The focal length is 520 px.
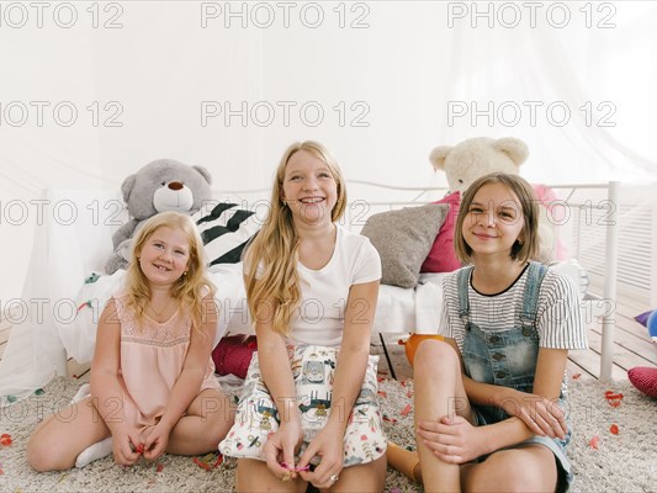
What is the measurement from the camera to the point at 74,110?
2766mm

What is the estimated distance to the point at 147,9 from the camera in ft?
7.58

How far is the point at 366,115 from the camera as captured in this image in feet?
7.81

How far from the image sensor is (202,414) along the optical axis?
47.5 inches

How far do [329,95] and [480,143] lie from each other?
724mm

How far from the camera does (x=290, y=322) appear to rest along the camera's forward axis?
120 centimetres

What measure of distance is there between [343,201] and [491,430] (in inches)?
24.4

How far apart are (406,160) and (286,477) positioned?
5.90 feet

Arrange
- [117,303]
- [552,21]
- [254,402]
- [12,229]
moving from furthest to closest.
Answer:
1. [12,229]
2. [552,21]
3. [117,303]
4. [254,402]

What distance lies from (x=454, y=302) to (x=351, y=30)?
1612 millimetres

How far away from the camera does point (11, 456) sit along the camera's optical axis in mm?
1189

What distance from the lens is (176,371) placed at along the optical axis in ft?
4.17

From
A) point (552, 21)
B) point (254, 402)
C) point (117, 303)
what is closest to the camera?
point (254, 402)

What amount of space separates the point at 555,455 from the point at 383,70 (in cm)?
186

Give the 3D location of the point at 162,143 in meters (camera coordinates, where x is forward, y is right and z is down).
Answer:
(2.46, -0.79, -0.49)

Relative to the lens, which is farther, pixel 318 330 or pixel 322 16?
pixel 322 16

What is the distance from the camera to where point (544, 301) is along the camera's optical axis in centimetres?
101

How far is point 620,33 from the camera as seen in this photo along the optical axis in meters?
2.35

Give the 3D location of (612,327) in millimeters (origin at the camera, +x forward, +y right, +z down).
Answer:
(1618, 873, 249)

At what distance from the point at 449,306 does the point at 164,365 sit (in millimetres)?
692

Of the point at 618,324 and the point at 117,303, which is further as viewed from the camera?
the point at 618,324

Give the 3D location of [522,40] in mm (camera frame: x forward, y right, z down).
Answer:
(2173, 802, -856)

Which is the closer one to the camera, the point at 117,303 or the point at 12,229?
the point at 117,303
